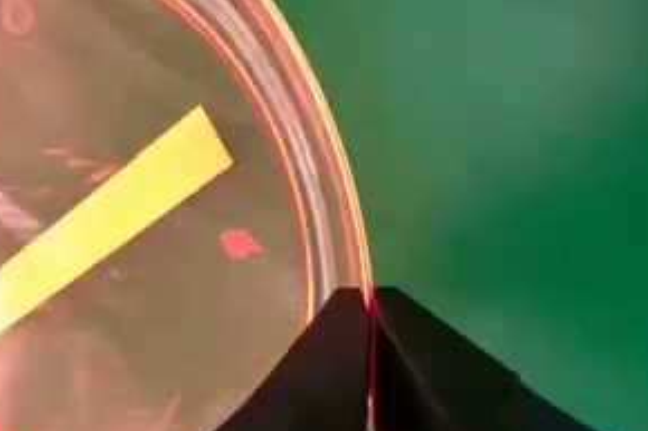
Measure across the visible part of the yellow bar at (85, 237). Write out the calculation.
Physical span ≈ 1.2 cm
Edges: (67, 213), (101, 257)
Span in pixels = sqrt((101 - 67)^2 + (257 - 213)^2) = 56 px
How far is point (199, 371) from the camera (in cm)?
14.4
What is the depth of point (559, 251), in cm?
11.7
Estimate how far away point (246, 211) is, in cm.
13.7
